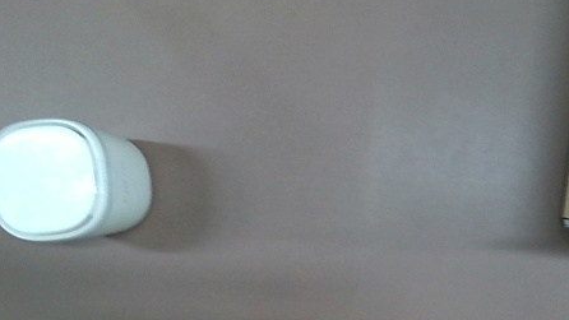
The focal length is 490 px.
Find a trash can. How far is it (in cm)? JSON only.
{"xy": [63, 179], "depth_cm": 51.6}
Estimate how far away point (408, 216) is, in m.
0.630
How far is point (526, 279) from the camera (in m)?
0.626
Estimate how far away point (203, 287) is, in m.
0.650
